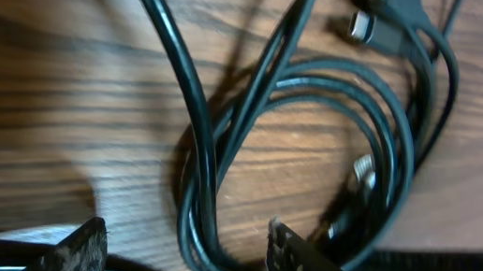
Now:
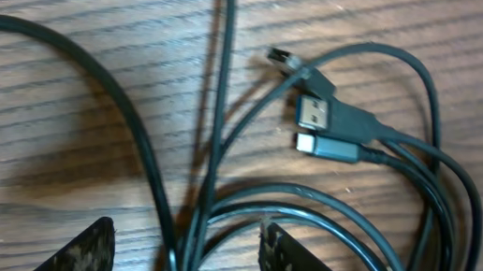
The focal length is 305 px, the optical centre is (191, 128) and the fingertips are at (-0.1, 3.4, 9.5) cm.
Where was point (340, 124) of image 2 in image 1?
out of view
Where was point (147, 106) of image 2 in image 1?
out of view
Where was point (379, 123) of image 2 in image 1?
[420, 10]
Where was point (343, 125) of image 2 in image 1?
out of view
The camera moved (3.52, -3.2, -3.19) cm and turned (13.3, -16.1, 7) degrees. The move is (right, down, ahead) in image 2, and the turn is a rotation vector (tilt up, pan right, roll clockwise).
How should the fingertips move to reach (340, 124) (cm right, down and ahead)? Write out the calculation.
Same point in image 1: out of view, so can't triangulate
Estimated depth ≈ 12.4 cm
Right of the camera = (x - centre x) * depth / focal length = (340 - 191) * 12.4 / 305 = 6.1 cm
Down from the camera = (y - centre y) * depth / focal length = (124 - 128) * 12.4 / 305 = -0.2 cm
Offset = (right, down, depth) - fingertips = (6.1, -0.2, 12.4) - (-0.1, 3.4, 9.5) = (6.2, -3.6, 2.9) cm
If I closed now, would that point be between the fingertips? no
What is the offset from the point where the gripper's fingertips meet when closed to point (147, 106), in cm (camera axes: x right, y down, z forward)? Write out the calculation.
Same point in image 1: out of view, so can't triangulate
Estimated depth ≈ 12.0 cm
Right of the camera = (x - centre x) * depth / focal length = (147 - 191) * 12.0 / 305 = -1.7 cm
Down from the camera = (y - centre y) * depth / focal length = (106 - 128) * 12.0 / 305 = -0.9 cm
Offset = (right, down, depth) - fingertips = (-1.7, -0.9, 12.0) - (-0.1, 3.4, 9.5) = (-1.6, -4.3, 2.5) cm
If I closed now, would that point be between the fingertips? no
